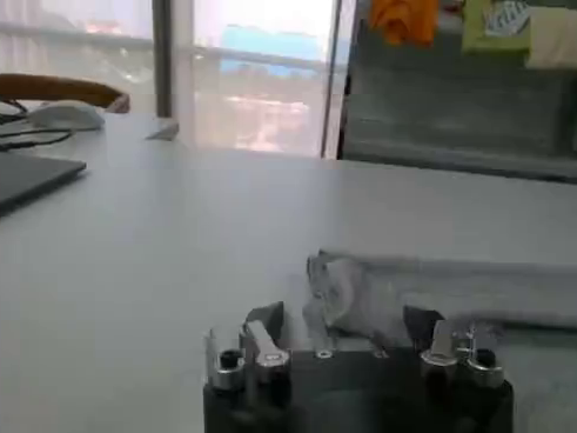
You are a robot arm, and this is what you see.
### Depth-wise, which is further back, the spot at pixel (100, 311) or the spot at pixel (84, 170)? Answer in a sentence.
Of the spot at pixel (100, 311) and the spot at pixel (84, 170), the one sitting further away is the spot at pixel (84, 170).

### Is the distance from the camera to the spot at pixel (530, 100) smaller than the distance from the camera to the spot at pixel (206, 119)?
yep

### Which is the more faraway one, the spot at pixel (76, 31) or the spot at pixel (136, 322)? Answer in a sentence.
Of the spot at pixel (76, 31) and the spot at pixel (136, 322), the one farther from the camera is the spot at pixel (76, 31).

